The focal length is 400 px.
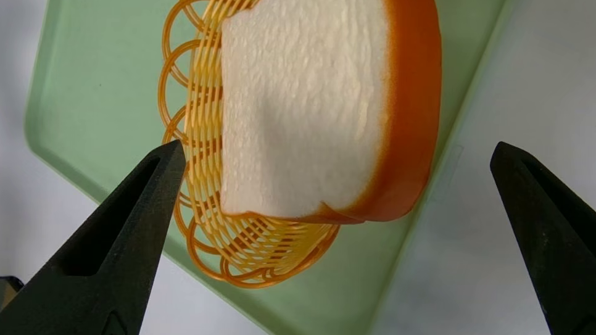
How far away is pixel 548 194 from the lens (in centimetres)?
9.4

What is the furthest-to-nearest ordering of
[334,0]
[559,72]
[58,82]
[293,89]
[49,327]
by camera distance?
[58,82] → [559,72] → [293,89] → [334,0] → [49,327]

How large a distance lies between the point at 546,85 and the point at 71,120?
1.211 ft

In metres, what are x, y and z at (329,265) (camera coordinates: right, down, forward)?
(0.018, 0.056, 0.228)

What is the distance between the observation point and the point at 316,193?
14.0cm

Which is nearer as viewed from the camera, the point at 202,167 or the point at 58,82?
the point at 202,167

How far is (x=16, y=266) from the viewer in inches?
16.48

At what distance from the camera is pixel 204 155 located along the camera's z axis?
0.743 feet

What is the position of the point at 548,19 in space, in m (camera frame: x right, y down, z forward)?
(0.112, -0.066, 0.178)

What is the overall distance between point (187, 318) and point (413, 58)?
25.1 cm

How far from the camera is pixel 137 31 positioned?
12.61 inches

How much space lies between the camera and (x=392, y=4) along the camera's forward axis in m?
0.114

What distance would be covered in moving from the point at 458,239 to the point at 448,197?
21mm

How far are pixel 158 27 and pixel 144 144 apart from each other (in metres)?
0.090

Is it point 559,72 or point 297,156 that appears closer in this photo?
point 297,156

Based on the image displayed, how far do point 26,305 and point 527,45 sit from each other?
8.08 inches

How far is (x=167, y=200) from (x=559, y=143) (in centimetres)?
16.6

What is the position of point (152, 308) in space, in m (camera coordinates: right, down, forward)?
(-0.112, 0.109, 0.308)

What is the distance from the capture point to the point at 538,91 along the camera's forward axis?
0.179 m

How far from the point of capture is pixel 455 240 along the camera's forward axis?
0.195 meters

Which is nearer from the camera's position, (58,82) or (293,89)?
(293,89)

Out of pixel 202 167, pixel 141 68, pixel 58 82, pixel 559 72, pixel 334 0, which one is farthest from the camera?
pixel 58 82

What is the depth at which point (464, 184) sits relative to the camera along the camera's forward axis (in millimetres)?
194
